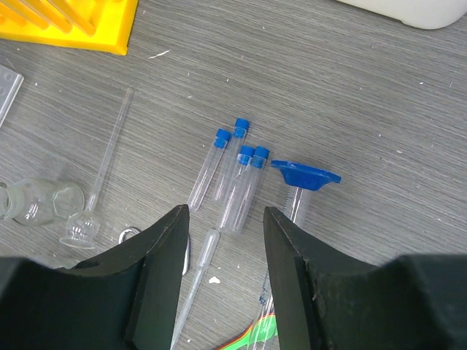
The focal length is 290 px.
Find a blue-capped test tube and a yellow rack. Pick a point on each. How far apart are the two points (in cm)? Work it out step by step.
Blue-capped test tube: pixel (242, 124), depth: about 27.3 cm
Yellow rack: pixel (90, 25), depth: about 30.3 cm
Offset across the image: about 19.7 cm
Depth offset = 30.3 - 27.3 = 3.0 cm
Distance = sqrt(offset across the image^2 + depth offset^2) = sqrt(19.7^2 + 3.0^2) = 19.9 cm
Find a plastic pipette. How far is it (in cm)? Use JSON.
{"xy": [213, 236], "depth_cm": 27.5}
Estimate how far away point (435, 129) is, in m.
0.24
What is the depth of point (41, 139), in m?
0.33
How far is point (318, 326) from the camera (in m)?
0.07
